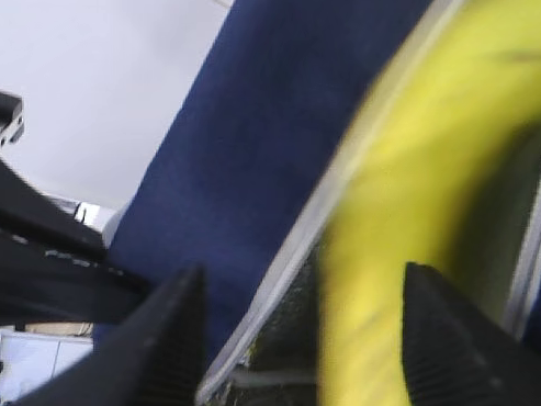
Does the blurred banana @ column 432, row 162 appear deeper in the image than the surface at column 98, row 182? No.
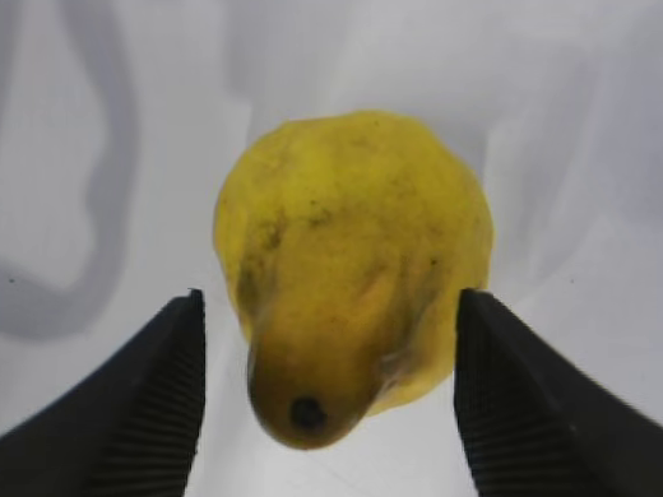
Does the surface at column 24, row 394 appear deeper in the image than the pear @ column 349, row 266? Yes.
